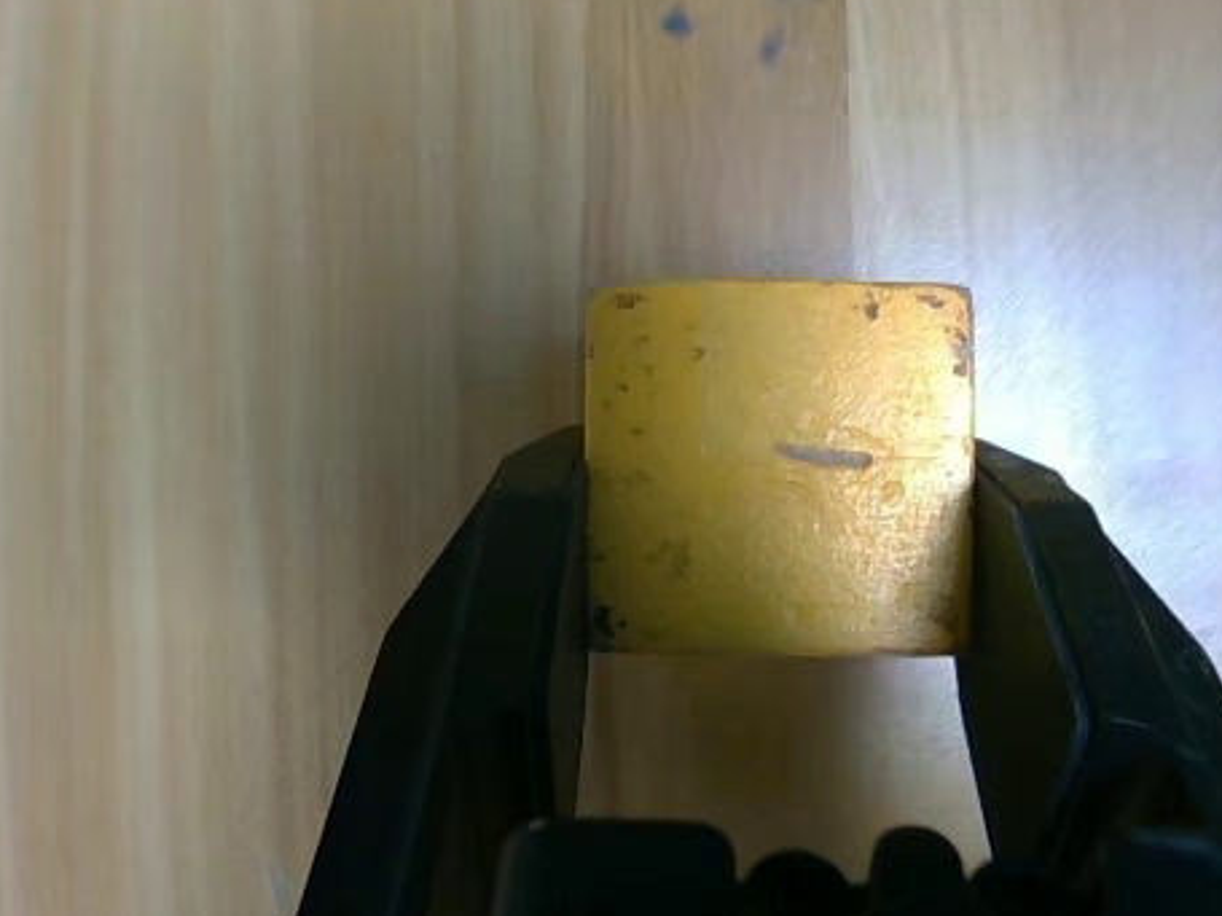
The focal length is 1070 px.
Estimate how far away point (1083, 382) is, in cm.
15.5
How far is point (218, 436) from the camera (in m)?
0.162
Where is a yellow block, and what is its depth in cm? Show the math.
Position in the image: (782, 428)
Edges: (589, 468), (970, 468)
Size in pixels = 970 - 589 = 381 px
True size ≈ 3.8 cm
Depth = focal length × true size / size in pixels = 1070 × 3.8 / 381 = 10.7 cm
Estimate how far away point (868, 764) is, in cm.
15.5
